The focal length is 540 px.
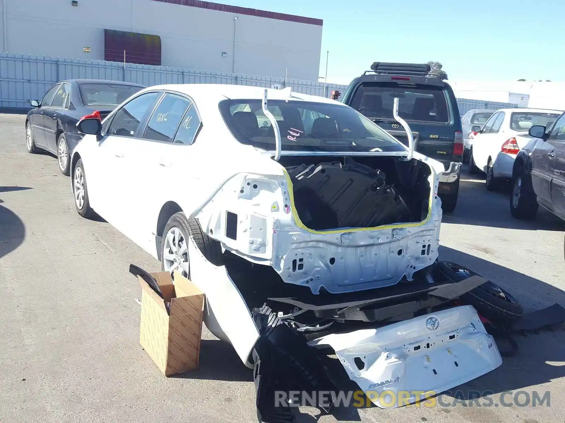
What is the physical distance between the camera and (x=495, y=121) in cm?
1161

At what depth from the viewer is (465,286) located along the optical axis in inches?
144

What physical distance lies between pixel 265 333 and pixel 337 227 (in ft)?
3.09

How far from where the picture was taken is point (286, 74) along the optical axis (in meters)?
36.8

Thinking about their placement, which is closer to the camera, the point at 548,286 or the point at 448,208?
the point at 548,286

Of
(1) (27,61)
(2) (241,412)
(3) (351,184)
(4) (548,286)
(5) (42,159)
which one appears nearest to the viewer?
(2) (241,412)

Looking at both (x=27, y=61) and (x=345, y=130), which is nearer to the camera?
(x=345, y=130)

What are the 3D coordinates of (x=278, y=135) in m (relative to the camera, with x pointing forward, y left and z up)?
(3.57, 0.03, 0.50)

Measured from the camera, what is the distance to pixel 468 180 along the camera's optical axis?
12.4 meters

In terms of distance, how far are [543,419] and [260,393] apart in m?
1.67

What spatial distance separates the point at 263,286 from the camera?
3896mm

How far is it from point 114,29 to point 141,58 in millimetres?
2341

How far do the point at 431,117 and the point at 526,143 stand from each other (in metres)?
2.51

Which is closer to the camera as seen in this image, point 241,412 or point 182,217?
point 241,412

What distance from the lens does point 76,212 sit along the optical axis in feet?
23.3

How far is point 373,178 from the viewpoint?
3.80m

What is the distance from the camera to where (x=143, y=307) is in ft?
12.1

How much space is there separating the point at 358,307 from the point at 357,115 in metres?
2.18

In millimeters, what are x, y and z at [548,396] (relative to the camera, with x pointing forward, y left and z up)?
(3410, -1680, -1170)

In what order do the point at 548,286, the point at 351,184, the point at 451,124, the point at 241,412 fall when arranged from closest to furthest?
the point at 241,412 → the point at 351,184 → the point at 548,286 → the point at 451,124

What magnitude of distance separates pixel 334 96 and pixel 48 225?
7462 millimetres

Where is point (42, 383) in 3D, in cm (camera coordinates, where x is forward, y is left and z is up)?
(322, 143, -103)

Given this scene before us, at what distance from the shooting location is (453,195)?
830 cm
